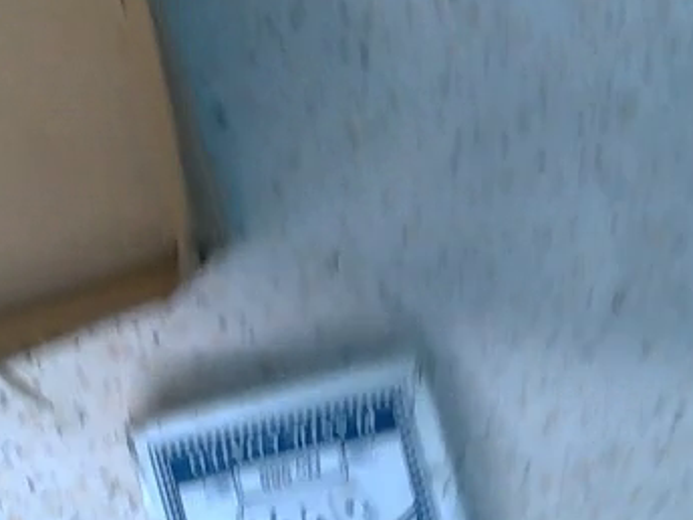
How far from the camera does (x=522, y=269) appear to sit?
0.18 metres

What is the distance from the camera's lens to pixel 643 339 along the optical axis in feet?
0.60

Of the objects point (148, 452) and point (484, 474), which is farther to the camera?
point (484, 474)

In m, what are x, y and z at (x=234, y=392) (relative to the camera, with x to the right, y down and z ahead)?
(-0.026, 0.030, 0.179)

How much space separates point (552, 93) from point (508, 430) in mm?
76

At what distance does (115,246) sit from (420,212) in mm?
70

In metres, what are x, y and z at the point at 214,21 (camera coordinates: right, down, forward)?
(-0.030, -0.054, 0.181)

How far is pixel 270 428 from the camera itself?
16.3cm

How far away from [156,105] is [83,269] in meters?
0.04

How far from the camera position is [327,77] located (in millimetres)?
182

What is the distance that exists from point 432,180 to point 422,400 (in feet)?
0.16

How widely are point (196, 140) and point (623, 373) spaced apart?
0.361 ft

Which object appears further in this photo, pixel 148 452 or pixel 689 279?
pixel 689 279

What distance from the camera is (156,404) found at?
177mm

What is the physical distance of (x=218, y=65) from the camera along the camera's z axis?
0.593ft

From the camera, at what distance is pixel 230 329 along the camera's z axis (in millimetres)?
179

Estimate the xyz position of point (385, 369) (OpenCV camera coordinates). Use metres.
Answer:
(0.008, 0.023, 0.166)

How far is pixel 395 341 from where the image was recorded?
0.594 ft

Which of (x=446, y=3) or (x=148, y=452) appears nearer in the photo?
(x=148, y=452)

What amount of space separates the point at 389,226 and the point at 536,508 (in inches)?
2.85

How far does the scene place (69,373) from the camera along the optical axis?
176mm
